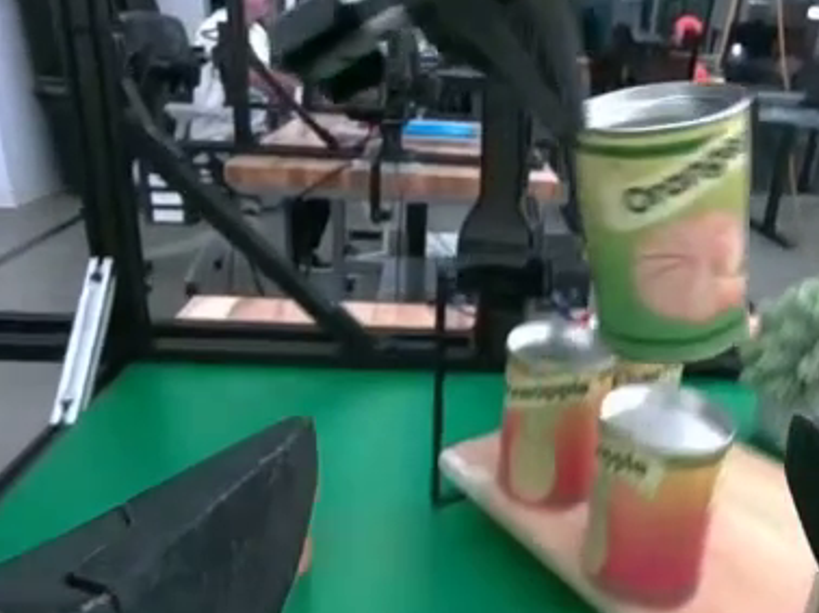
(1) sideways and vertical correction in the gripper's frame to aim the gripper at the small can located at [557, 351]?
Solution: Right 0.022 meters; down 0.103 meters.
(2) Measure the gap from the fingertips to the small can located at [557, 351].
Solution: 0.318 meters.
